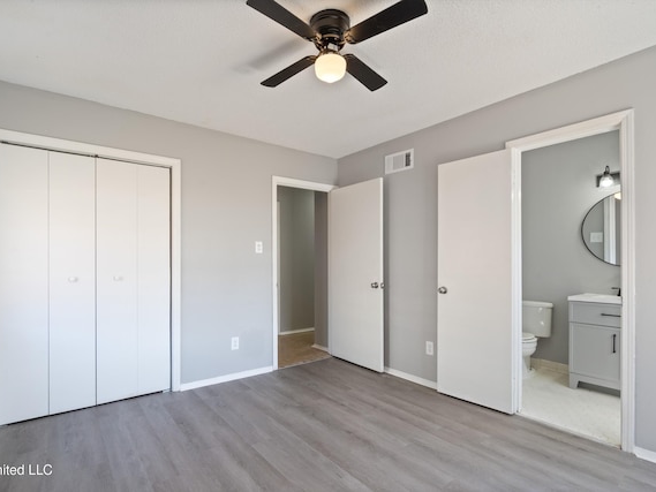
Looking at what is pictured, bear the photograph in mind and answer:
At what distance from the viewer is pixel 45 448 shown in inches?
85.6

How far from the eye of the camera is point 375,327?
3678 millimetres

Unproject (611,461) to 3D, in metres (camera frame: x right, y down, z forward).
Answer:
(1.65, 1.25, 2.09)

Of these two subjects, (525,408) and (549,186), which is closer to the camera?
(525,408)

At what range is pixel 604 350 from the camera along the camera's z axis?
3.16 metres

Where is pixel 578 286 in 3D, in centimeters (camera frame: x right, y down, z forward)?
(260, 42, 372)

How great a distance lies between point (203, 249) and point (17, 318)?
142cm

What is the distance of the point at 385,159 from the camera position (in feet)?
12.4

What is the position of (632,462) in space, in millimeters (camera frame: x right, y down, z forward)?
(1751, 1249, 2068)

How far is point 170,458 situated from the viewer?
2.10m

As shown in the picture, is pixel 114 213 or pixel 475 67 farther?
pixel 114 213

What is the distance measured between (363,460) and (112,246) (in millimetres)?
2459

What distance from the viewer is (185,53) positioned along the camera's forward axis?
2.11m

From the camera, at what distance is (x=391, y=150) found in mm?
3730

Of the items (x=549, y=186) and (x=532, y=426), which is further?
(x=549, y=186)

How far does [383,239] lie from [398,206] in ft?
1.21

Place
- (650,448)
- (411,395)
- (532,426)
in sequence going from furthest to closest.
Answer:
(411,395) → (532,426) → (650,448)

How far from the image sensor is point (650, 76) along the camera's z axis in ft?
6.96

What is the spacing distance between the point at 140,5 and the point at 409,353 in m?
3.34

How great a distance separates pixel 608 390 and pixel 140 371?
13.5ft

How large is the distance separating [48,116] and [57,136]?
15 centimetres

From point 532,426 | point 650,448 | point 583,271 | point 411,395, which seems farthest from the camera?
point 583,271

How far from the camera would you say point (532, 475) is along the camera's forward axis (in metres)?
1.96
